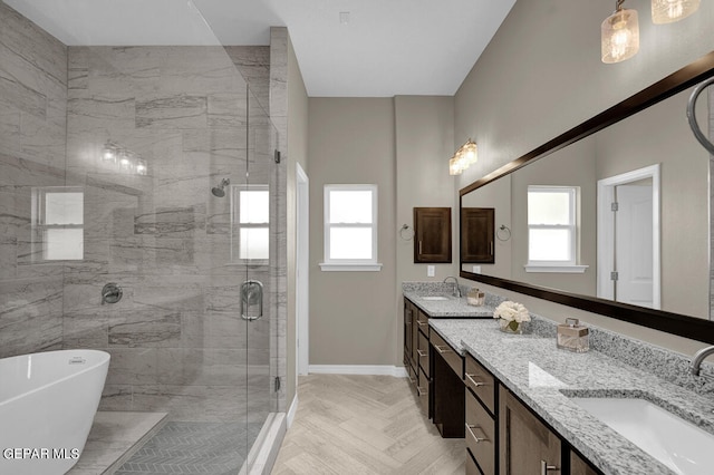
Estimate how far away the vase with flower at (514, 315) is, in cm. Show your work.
Endpoints: (493, 317), (531, 317)
True size ≈ 21.7 cm
Apparent size = 531 - 493 = 38 px
Focal length ≈ 360 px
Distance = focal length * true size / apparent size = 360 * 21.7 / 38 = 205.6 cm
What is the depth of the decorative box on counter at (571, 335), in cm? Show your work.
Endpoints: (572, 318), (572, 351)
True size ≈ 15.6 cm
Apparent size = 351 - 318 = 33 px
Distance = focal length * true size / apparent size = 360 * 15.6 / 33 = 170.2 cm
